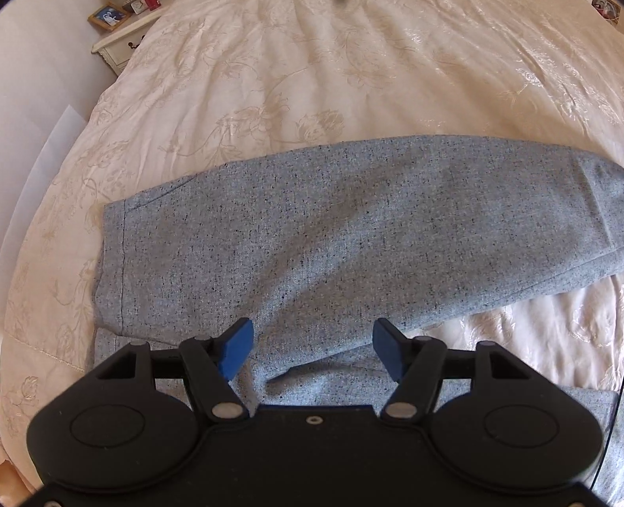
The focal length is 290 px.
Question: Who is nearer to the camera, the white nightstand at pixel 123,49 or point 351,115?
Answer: point 351,115

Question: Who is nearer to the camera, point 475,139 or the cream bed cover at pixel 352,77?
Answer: point 475,139

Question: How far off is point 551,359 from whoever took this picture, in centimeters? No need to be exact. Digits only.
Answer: 20

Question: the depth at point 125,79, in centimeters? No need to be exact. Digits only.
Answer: 50

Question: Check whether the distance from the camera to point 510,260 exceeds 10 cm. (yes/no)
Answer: Yes.

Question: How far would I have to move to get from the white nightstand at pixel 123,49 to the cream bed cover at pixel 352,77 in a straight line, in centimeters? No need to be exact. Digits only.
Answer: 145

